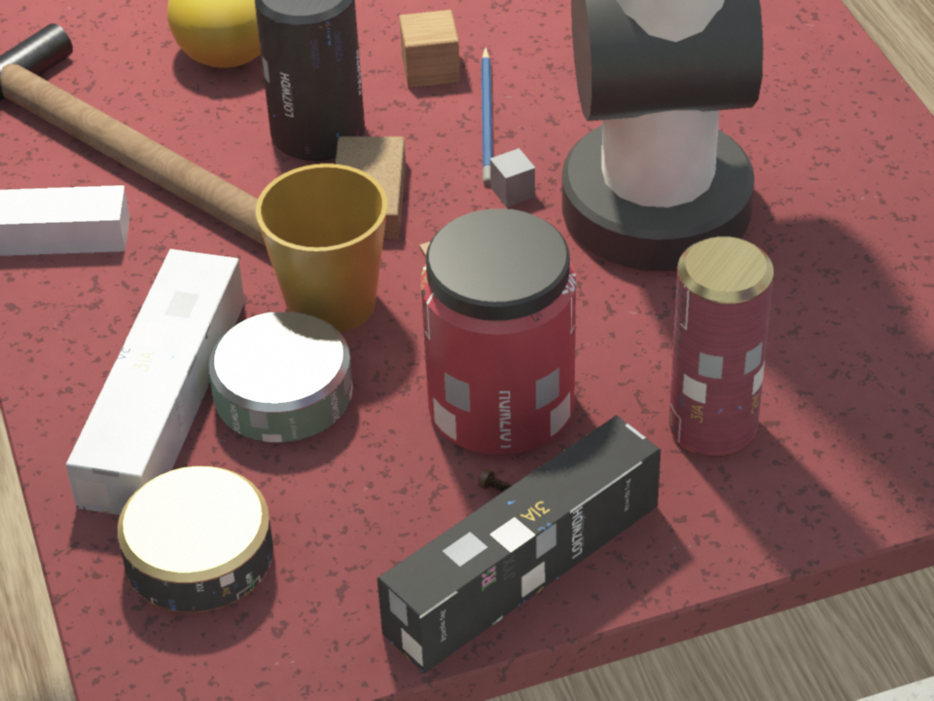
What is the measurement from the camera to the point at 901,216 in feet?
4.600

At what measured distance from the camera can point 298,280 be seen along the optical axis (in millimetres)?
1301

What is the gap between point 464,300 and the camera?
46.34 inches

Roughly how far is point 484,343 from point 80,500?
0.256 meters

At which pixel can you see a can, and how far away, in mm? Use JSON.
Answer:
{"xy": [719, 345], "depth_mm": 1186}

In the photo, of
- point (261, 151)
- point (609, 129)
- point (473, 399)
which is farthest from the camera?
point (261, 151)

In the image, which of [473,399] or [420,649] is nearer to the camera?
[420,649]

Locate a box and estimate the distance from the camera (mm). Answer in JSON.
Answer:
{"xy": [156, 381], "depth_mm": 1259}

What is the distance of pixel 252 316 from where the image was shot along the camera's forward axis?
4.435 feet

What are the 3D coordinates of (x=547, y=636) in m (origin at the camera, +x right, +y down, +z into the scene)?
(0.044, 0.157, 1.167)

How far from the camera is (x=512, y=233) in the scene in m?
1.213

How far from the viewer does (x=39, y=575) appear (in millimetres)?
2203

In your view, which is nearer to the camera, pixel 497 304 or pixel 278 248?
pixel 497 304

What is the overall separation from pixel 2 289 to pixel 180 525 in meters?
0.275

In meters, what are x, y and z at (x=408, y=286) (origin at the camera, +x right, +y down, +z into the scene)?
(-0.038, -0.041, 1.368)

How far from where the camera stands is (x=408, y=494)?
1243 millimetres

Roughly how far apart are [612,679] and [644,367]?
2.759 feet

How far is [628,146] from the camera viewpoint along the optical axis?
4.386 ft

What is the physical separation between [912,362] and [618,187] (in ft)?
0.715
